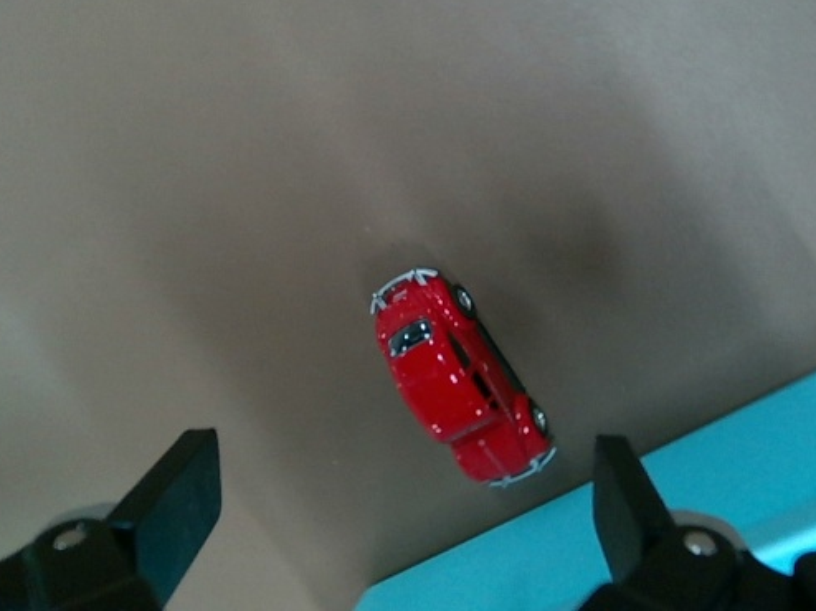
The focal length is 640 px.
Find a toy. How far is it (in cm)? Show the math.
Position in the image: (456, 380)
Edges: (393, 278), (519, 478)
Span in the image = √((519 − 393)² + (478 − 278)²) = 236 px
Real span ≈ 11.1 cm
Depth = focal length × real span ÷ span in the image = 640 × 11.1 ÷ 236 = 30.1 cm
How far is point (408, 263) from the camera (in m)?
0.329
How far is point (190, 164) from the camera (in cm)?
34.1
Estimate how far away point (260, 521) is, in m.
0.390
